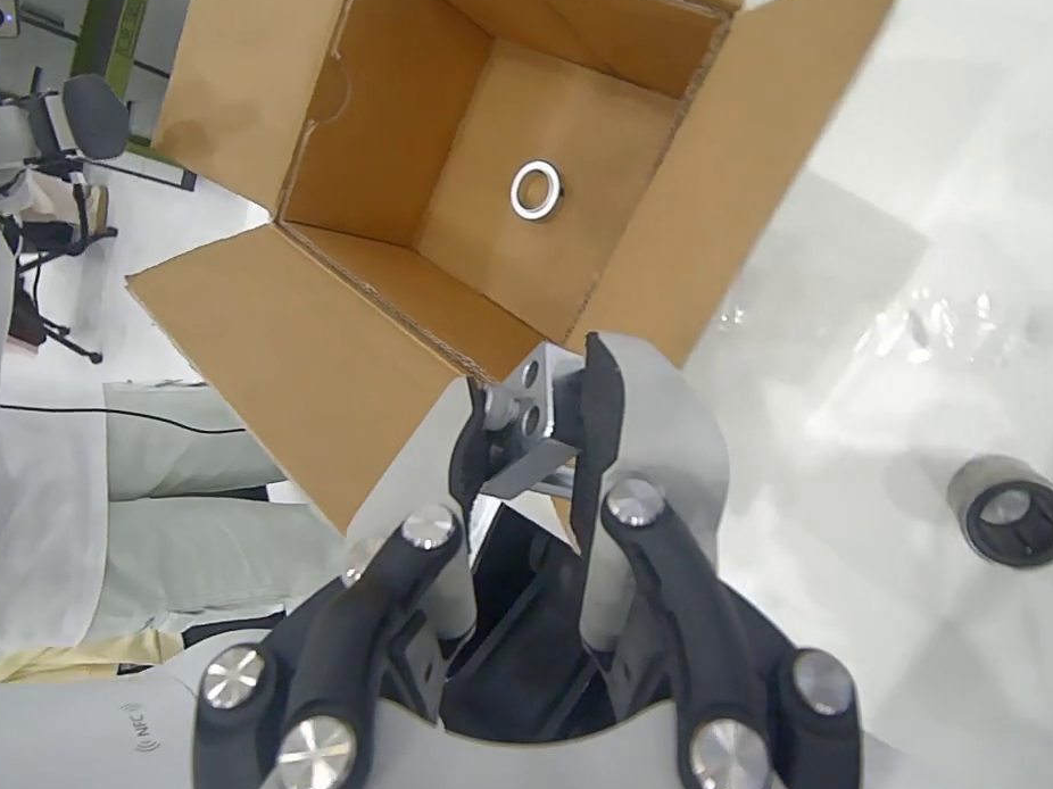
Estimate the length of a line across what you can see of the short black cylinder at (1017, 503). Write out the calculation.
Actual size ~ 5.2 cm
Endpoints: (978, 553), (1040, 475)
Size in the image = sqrt((1040 - 978)**2 + (553 - 475)**2) = 100 px
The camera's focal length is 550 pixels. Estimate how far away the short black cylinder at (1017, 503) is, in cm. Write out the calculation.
Depth = focal length * actual size / size in the image = 550 * 5.2 / 100 = 28.6 cm
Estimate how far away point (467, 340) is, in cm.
39.7
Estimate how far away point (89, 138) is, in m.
0.388
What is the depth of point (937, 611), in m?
0.342
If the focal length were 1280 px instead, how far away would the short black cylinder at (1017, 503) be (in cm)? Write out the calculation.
Depth = focal length * actual size / size in the image = 1280 * 5.2 / 100 = 66.6 cm
